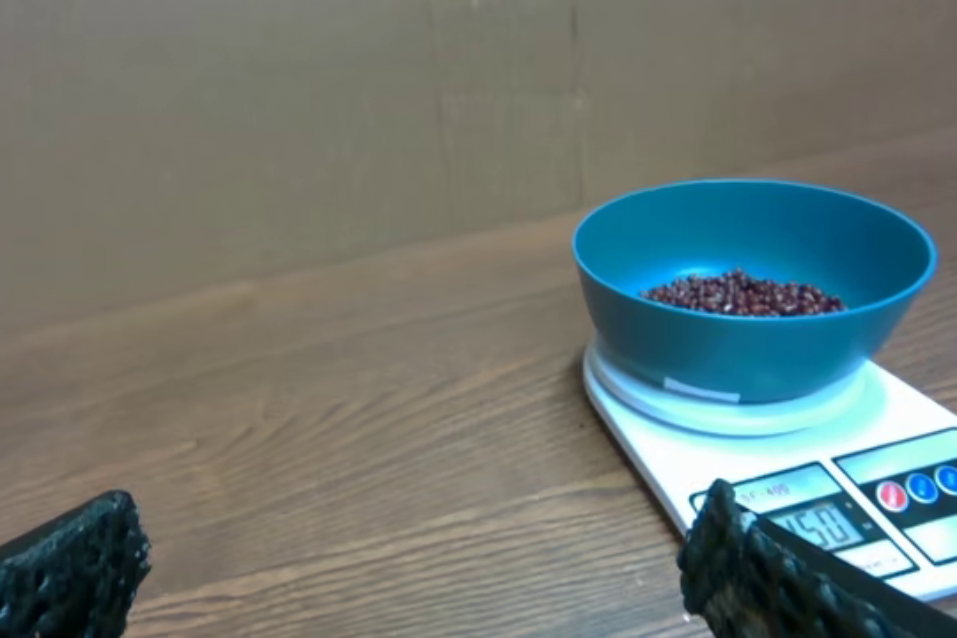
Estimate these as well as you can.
Q: Compute the lateral displacement of the scale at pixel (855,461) from the center of the fingertips. Use inches. Reply in plain English.
A: Taken left-right from the claw, the scale is located 8.1 inches to the right.
Q: The bowl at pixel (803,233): how far in front of the fingers, along the direction the hand points? Use inches. Reply in plain English.
A: Only counting the approach direction, the bowl is forward of the fingertip plane by 10.5 inches.
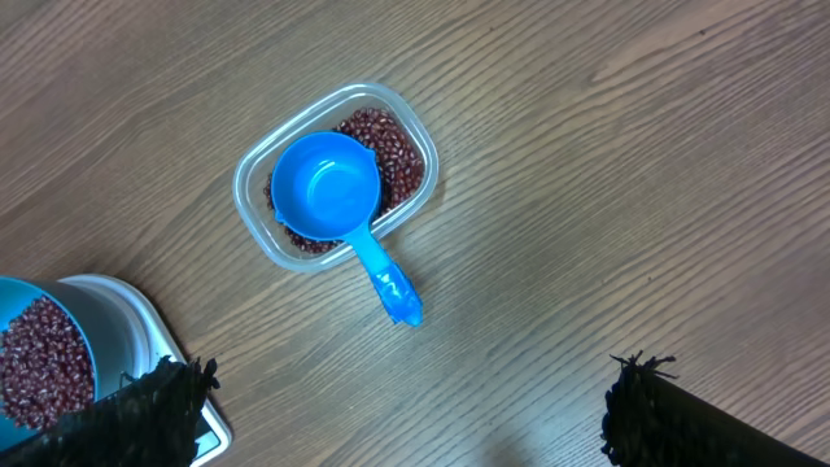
Q: Compute the lateral displacement of the blue scoop from the center of the fingertips. Use inches. Reply in plain English.
A: Taken left-right from the claw, the blue scoop is located 3.0 inches to the left.
Q: The scale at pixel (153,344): how far in front of the fingers, along the direction the hand points? Use inches. Reply in plain English.
A: Only counting the approach direction, the scale is forward of the fingertip plane by 9.5 inches.
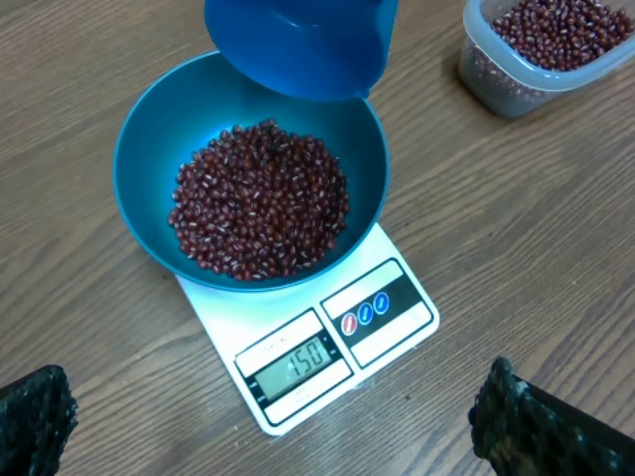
Q: Compute the lateral displacement of the scale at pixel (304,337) from the center of the fingertips. Use inches. Reply in plain English.
A: Taken left-right from the claw, the scale is located 0.7 inches to the right.
Q: The scale: how far in front of the fingers, along the direction the hand points? Use inches. Reply in plain English.
A: Only counting the approach direction, the scale is forward of the fingertip plane by 6.9 inches.
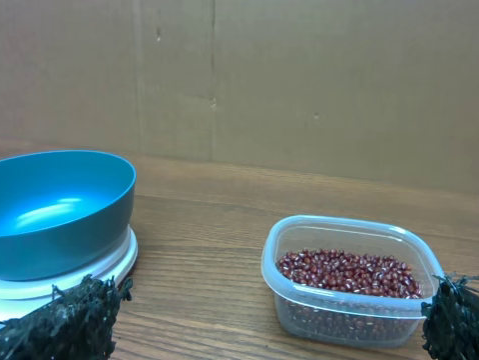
Q: Compute the lateral displacement of the blue bowl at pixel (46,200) from the center of the fingertips. Use inches. Reply in plain English.
A: Taken left-right from the claw, the blue bowl is located 10.7 inches to the left.
Q: The blue bowl: how far in front of the fingers, along the direction the hand points? Use inches. Reply in plain English.
A: Only counting the approach direction, the blue bowl is forward of the fingertip plane by 10.1 inches.
